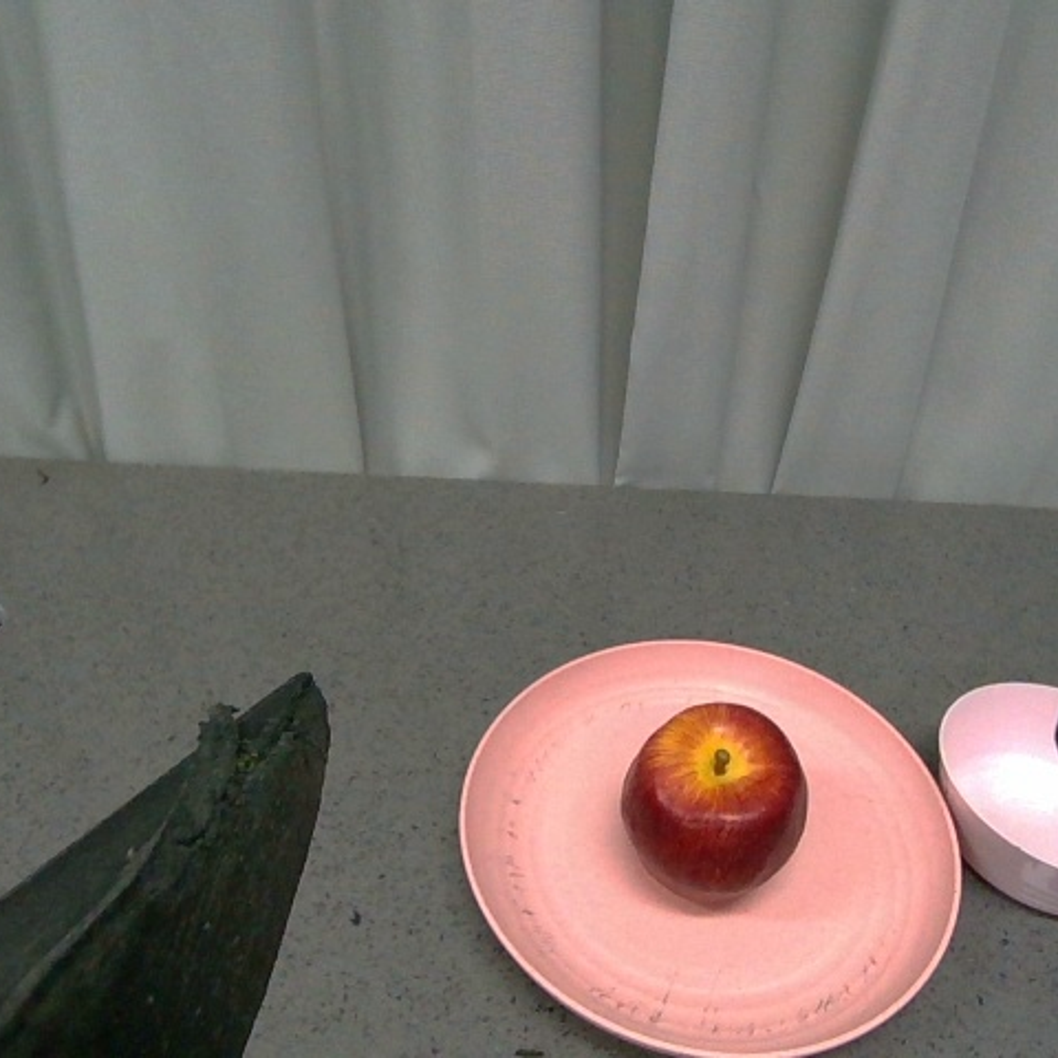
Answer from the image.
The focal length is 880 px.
From this photo, how wide is the apple?
Maybe 7.7 cm.

Kindly provide the distance between the plate at (x=787, y=970) and the apple at (x=715, y=803).
They're about 8.3 cm apart.

Find the depth of the apple.
That's 35.5 cm.

Depth estimate for the plate at (x=787, y=970), please.
Close to 36.8 cm.

